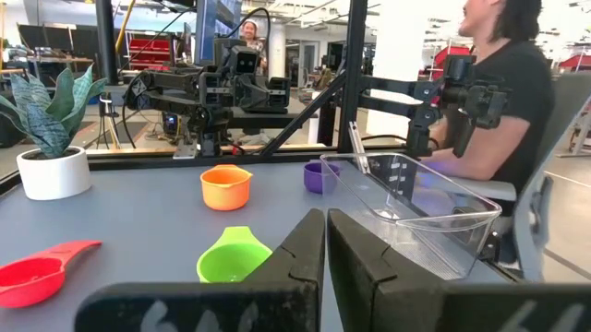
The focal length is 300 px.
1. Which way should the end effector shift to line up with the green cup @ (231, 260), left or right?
Left
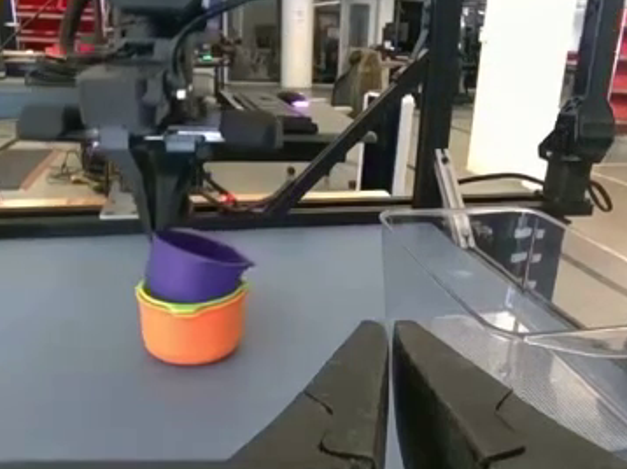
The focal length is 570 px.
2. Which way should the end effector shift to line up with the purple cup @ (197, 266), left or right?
Left
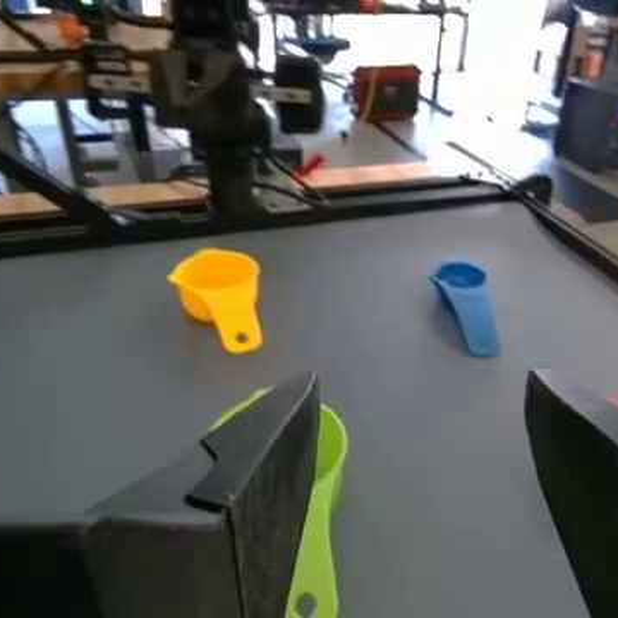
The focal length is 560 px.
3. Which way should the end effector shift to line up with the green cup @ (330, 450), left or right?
Left
